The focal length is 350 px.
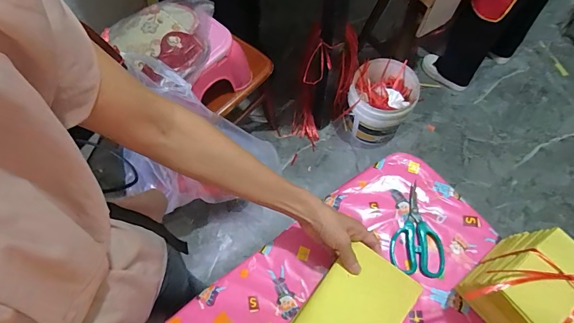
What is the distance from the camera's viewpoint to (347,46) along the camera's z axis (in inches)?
47.31

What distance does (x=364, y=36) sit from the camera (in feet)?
4.965

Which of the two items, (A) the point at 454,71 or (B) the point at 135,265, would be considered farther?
(A) the point at 454,71

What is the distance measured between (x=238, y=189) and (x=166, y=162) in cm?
9.5

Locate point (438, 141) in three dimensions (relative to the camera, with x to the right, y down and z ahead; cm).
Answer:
(62.8, -8.1, 144.9)

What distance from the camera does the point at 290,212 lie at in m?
0.479

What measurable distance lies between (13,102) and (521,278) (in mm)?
519

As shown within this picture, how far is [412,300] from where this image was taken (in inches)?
18.87

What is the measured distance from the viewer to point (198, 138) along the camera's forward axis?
1.291 ft

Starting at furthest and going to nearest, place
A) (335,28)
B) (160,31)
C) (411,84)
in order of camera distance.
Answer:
1. (335,28)
2. (411,84)
3. (160,31)

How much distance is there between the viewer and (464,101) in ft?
4.879

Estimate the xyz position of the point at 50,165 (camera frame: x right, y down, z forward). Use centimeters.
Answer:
(-17.2, 0.3, 25.3)

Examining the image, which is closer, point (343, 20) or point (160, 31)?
point (160, 31)

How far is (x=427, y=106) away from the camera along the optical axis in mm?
1500

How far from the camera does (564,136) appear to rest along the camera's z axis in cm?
141.1

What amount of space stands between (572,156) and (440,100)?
0.541 metres

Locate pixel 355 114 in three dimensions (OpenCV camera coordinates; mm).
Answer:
(255, -175, 1298)

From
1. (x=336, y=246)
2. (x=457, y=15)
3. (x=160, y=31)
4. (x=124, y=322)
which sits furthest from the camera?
(x=457, y=15)

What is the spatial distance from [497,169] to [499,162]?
33 millimetres

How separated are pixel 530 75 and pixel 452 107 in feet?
1.326

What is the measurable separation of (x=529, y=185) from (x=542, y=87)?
1.541 feet

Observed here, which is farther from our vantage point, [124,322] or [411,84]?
[411,84]

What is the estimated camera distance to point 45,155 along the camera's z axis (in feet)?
0.801
